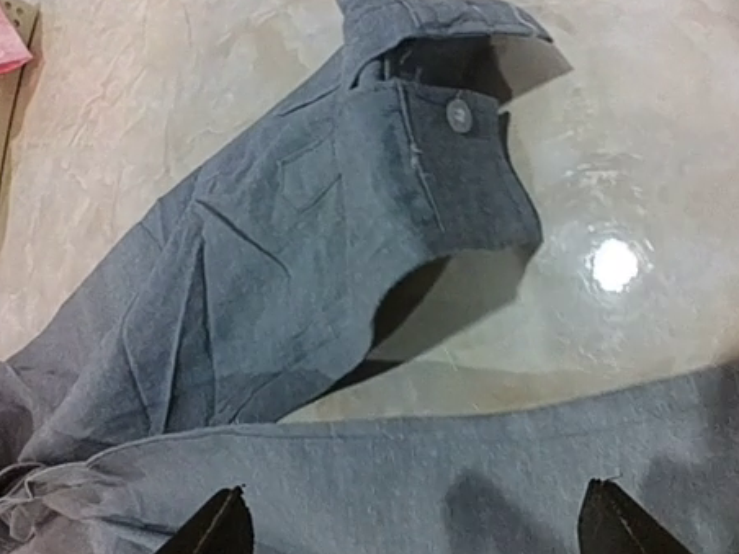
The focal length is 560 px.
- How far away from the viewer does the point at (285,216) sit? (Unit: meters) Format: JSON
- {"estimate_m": 0.226}
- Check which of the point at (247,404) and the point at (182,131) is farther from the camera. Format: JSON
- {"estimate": "point at (182,131)"}
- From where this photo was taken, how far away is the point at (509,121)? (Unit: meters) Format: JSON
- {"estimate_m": 0.195}
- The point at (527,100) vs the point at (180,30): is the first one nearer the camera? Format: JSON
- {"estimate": true}
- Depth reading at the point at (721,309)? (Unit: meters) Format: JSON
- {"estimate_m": 0.150}
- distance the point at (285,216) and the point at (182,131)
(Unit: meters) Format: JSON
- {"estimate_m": 0.115}
